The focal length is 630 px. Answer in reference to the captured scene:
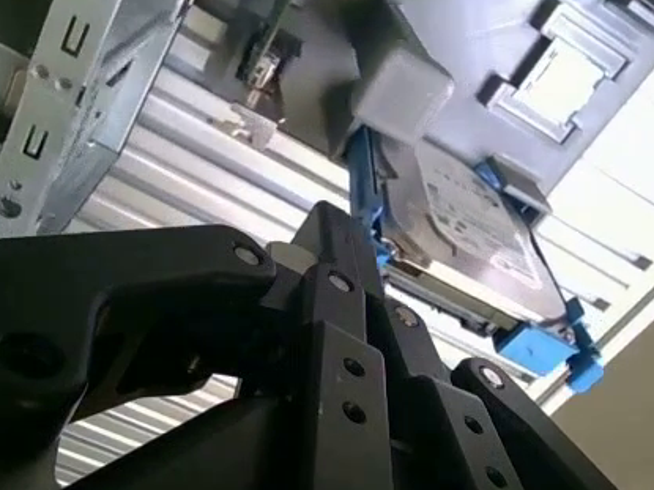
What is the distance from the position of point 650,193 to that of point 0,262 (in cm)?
40.4

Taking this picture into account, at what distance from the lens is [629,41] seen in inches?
13.33

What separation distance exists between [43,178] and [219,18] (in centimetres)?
17.5

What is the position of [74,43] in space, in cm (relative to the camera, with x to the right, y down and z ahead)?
(-7.3, -5.9, 17.9)

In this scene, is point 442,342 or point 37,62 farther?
point 442,342

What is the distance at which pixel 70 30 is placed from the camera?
17.7 cm

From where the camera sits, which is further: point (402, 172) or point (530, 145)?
point (530, 145)

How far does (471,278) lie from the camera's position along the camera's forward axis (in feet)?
0.829

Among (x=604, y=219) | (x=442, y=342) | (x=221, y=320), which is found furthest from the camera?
(x=442, y=342)

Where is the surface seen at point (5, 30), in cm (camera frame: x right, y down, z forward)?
(-10.6, -7.0, 20.2)

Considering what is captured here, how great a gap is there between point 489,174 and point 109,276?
0.312m

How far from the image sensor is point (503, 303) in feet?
0.831

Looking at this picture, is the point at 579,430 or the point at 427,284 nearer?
the point at 427,284

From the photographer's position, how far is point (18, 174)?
7.88 inches

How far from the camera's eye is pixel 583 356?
0.858 ft

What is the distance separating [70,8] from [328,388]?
5.70 inches

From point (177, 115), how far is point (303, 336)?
29.5 cm

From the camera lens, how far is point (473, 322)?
255mm

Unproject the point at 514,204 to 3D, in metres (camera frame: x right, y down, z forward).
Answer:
(0.107, -0.023, 0.359)

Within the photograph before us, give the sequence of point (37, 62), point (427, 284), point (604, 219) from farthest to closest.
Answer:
point (604, 219)
point (427, 284)
point (37, 62)

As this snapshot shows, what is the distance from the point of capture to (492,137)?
368 millimetres

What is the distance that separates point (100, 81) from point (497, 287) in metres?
0.170

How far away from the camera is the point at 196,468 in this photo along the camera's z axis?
70 millimetres
